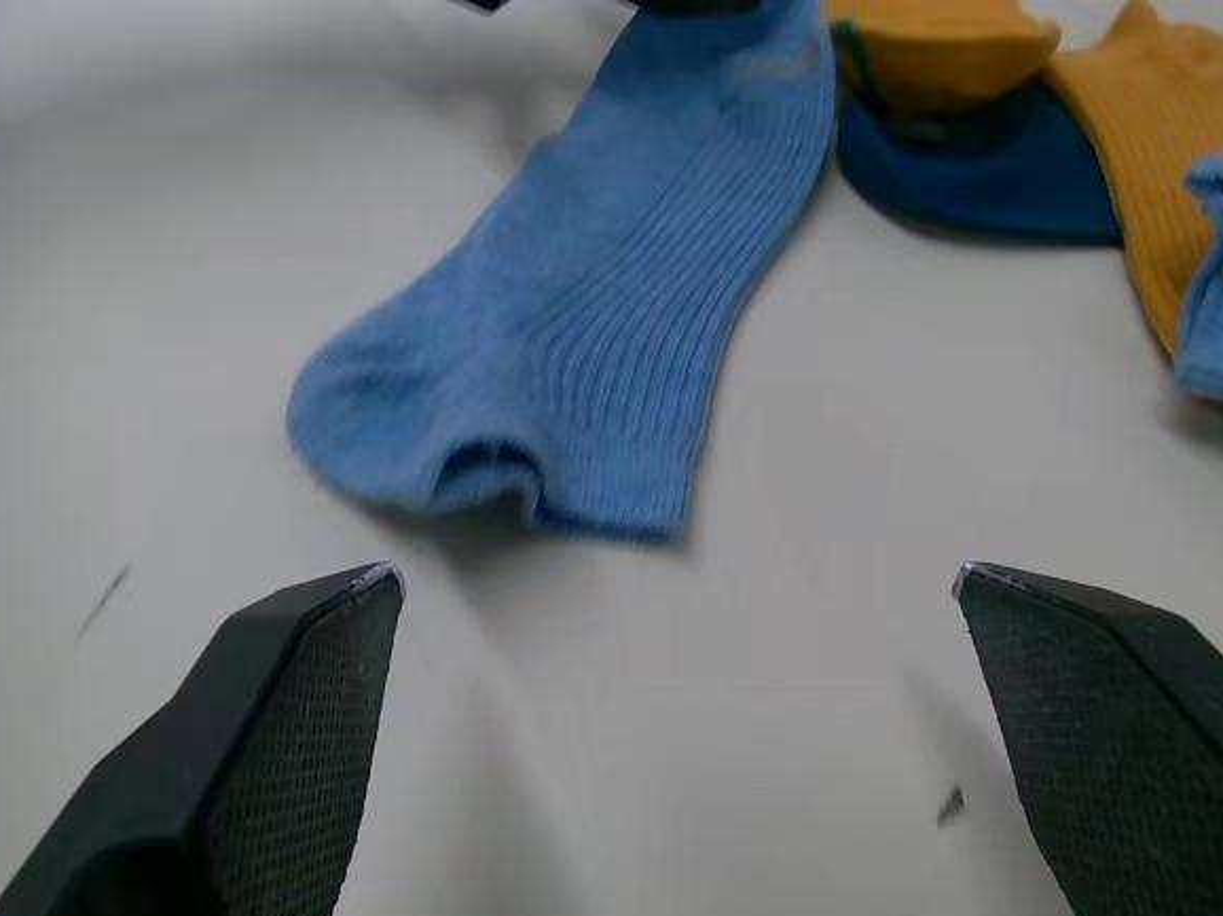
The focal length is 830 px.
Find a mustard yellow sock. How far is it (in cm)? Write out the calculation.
Pixel: (923, 53)
Edges: (838, 58), (1048, 58)
Span in the image = 1048 - 838 = 210 px
Actual span ≈ 5.6 cm
Distance = focal length · actual span / span in the image = 830 · 5.6 / 210 = 22.1 cm
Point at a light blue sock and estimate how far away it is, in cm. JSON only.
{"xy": [542, 369], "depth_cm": 17.5}
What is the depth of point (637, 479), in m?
0.15
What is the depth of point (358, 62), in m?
0.28
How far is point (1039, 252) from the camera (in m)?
0.21
